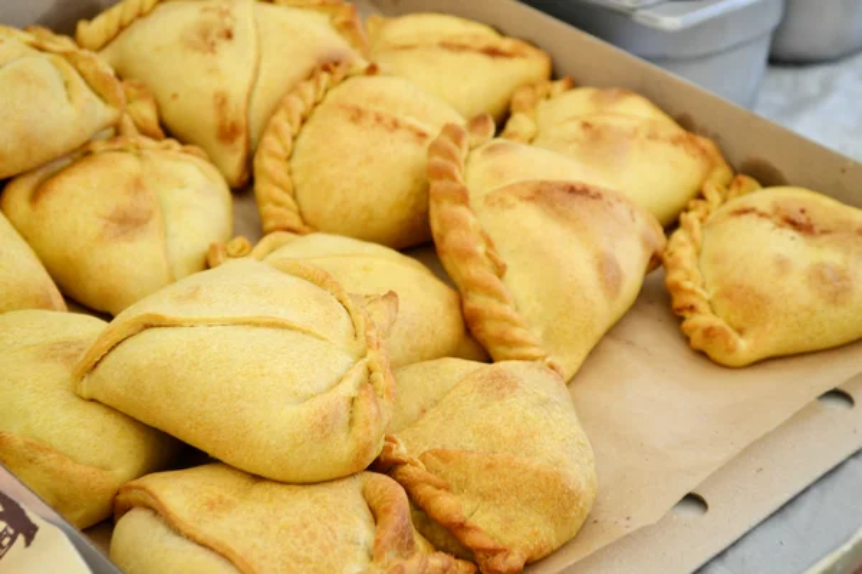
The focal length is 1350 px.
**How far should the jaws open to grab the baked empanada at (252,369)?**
7.9 cm

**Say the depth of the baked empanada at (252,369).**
51.2 cm

